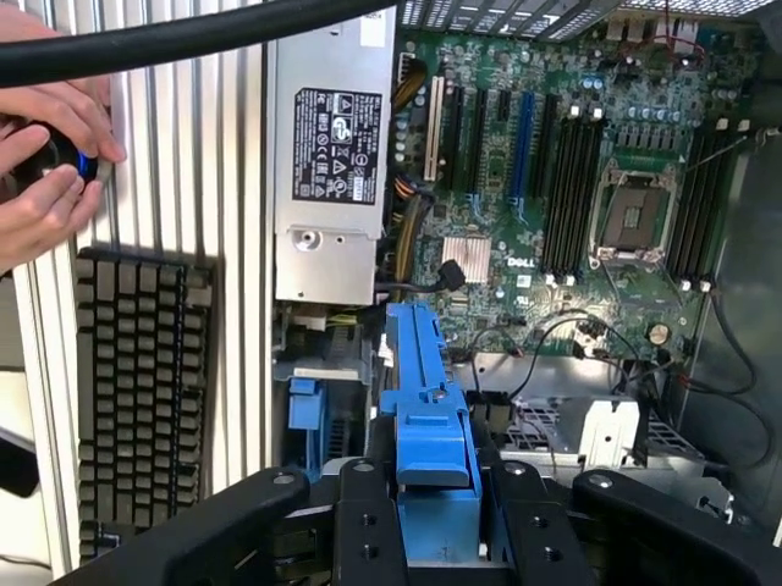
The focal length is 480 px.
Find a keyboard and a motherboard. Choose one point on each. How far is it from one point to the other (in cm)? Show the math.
Keyboard: pixel (139, 379), depth ≈ 46.1 cm
Motherboard: pixel (562, 158), depth ≈ 43.7 cm
Offset across the image ≈ 45.0 cm
Depth offset = 46.1 − 43.7 = 2.4 cm
Straight-line distance = √(offset across the image² + depth offset²) = √(45.0² + 2.4²) = 45.1 cm
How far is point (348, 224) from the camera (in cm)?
29.9
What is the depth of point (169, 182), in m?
0.45
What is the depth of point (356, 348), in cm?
39.1
